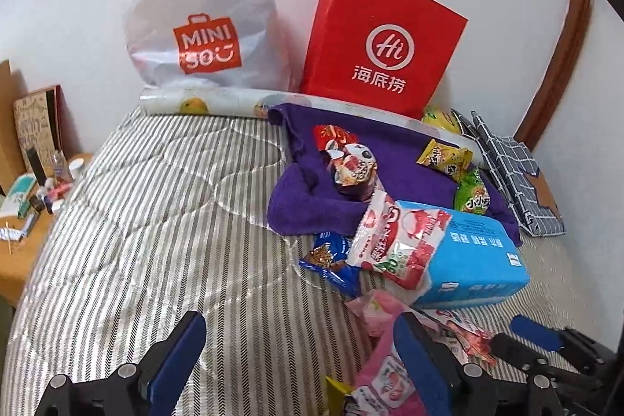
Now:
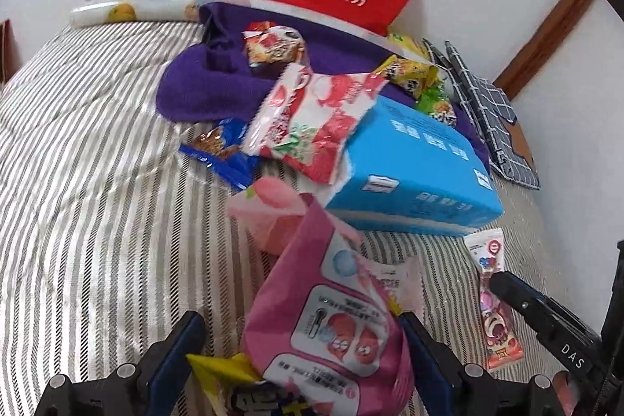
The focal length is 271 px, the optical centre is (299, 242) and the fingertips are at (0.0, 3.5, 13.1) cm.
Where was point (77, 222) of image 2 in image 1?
[224, 321]
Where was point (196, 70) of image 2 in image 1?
[301, 195]
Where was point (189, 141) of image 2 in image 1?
[302, 254]
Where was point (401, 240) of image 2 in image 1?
[458, 316]
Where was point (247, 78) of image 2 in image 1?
[343, 202]
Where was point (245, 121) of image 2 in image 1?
[341, 235]
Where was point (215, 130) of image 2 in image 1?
[323, 246]
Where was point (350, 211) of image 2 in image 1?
[427, 303]
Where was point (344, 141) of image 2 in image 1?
[427, 264]
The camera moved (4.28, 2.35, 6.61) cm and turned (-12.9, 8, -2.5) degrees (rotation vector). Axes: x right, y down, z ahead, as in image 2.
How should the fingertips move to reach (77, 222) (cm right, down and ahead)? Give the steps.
Match in image 1: (224, 321)
Lens distortion: too large to triangulate
Estimated depth ~ 11.2 cm
Right of the camera ~ -12.3 cm
Down from the camera ~ -1.1 cm
From the fingertips = (right, down, depth) - fingertips = (-12.3, -1.1, 11.2) - (0.0, 3.5, 13.1) = (-12.3, -4.6, -1.9) cm
Between the fingers? no
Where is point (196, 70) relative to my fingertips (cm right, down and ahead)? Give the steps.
Match in image 1: (301, 195)
Lens distortion: too large to triangulate
Estimated depth ~ 14.1 cm
Right of the camera ~ -6.7 cm
Down from the camera ~ -11.2 cm
From the fingertips = (right, down, depth) - fingertips = (-6.7, -11.2, 14.1) - (0.0, 3.5, 13.1) = (-6.7, -14.7, 1.0) cm
Between the fingers? no
